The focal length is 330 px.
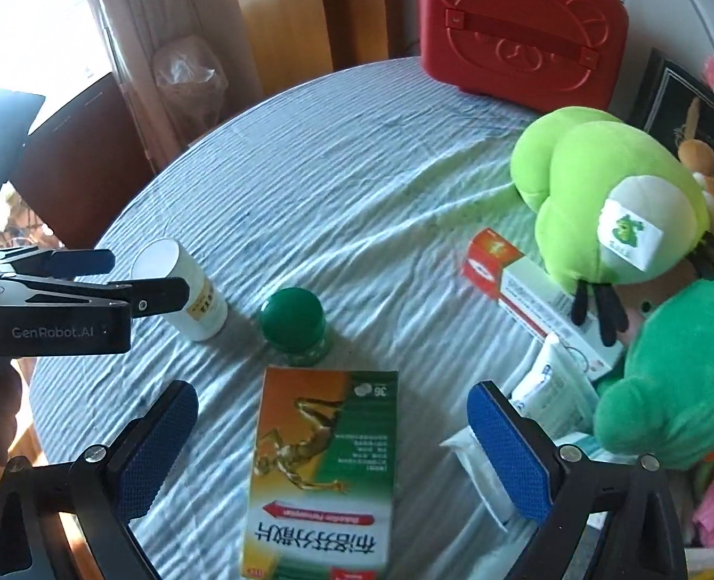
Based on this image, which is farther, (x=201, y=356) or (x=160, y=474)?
(x=201, y=356)

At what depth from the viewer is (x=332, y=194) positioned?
31.4 centimetres

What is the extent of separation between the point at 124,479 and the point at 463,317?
0.23m

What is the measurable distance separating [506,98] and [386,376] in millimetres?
434

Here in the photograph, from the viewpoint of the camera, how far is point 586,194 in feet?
0.49

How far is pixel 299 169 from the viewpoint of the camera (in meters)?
0.34

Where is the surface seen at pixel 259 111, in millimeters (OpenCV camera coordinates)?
(-143, -271, 429)

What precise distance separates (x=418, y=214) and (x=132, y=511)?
291 mm

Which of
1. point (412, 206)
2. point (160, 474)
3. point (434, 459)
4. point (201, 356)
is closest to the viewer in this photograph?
point (160, 474)

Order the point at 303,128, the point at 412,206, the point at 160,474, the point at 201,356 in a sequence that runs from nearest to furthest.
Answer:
1. the point at 160,474
2. the point at 201,356
3. the point at 412,206
4. the point at 303,128

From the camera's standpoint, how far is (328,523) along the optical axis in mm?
152

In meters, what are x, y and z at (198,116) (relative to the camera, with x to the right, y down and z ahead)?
(-0.585, -0.658, 1.009)

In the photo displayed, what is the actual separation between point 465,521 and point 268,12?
0.93 m

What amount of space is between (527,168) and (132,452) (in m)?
0.32

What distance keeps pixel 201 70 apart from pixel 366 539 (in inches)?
48.04

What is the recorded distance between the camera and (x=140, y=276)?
7.04 inches

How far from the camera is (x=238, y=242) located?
0.29 m

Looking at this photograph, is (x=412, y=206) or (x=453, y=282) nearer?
(x=453, y=282)

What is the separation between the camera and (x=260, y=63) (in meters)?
0.72

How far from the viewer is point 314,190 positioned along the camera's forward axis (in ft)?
1.04

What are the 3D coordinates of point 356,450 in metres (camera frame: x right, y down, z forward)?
(0.001, 0.093, 0.174)

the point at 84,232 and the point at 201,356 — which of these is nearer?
the point at 201,356

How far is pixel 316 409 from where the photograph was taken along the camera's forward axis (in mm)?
189
